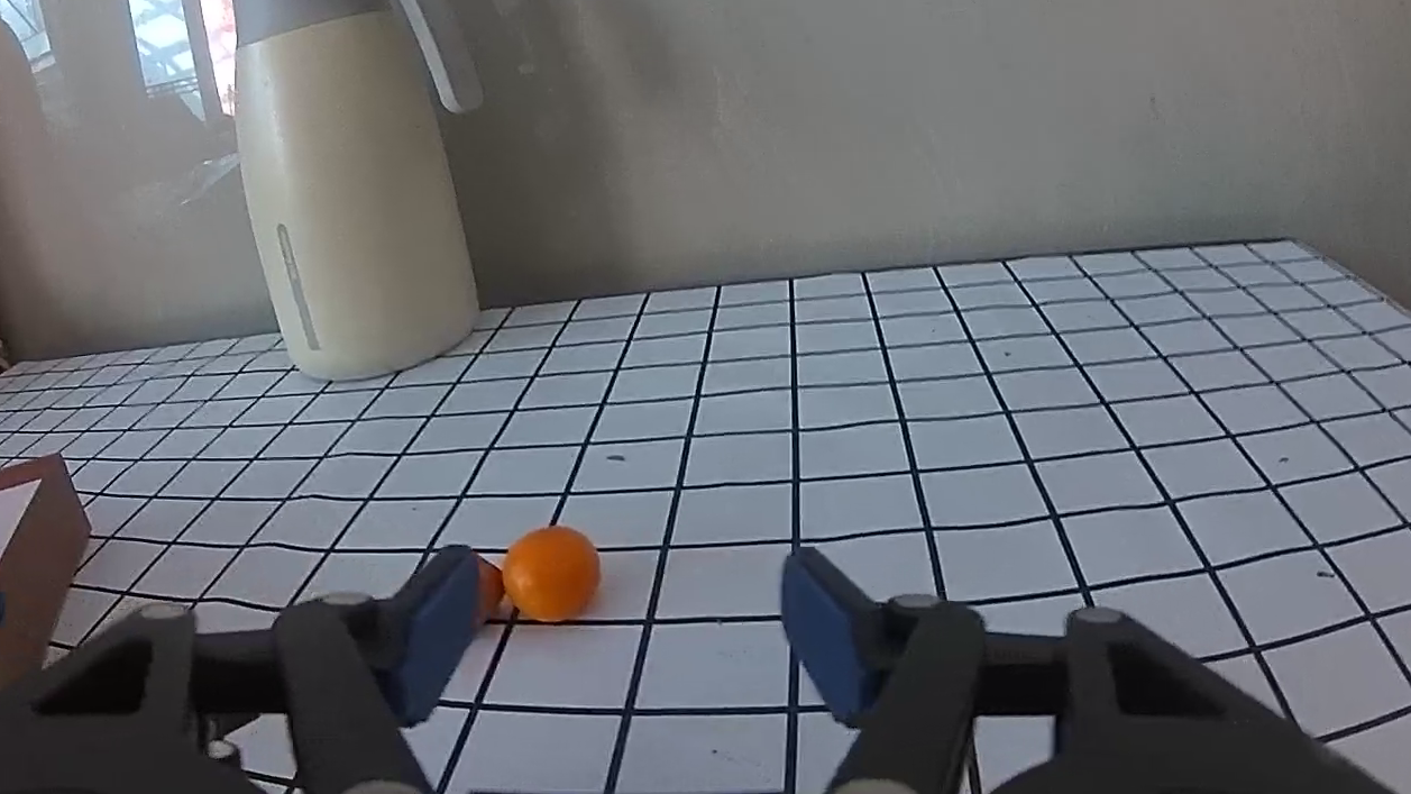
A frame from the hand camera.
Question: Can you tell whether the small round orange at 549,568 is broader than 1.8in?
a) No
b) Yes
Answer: a)

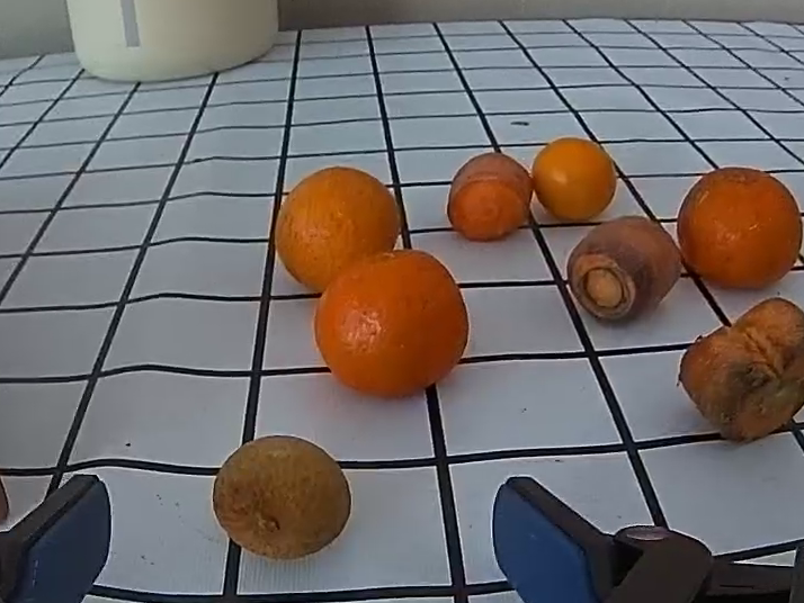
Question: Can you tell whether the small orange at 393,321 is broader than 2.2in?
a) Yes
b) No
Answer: b)

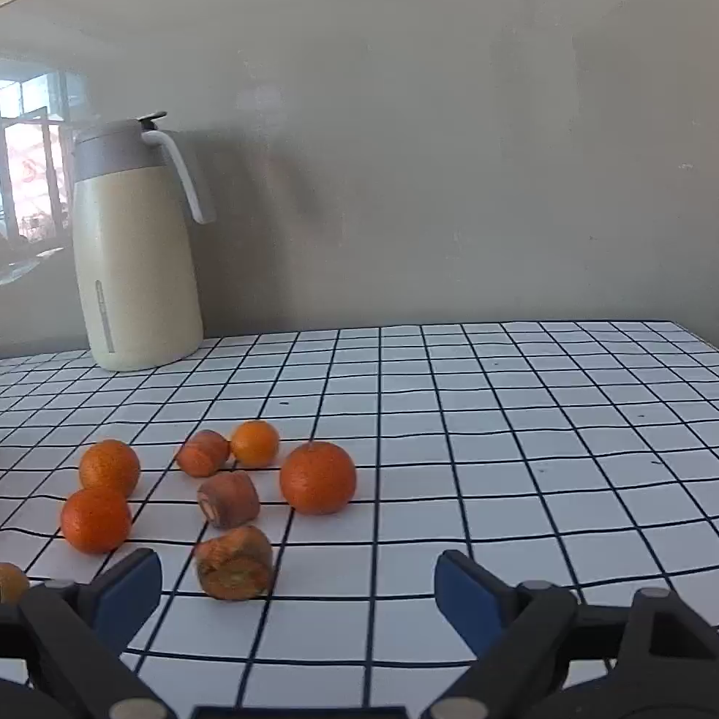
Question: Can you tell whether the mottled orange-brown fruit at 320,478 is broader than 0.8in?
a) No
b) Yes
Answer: b)

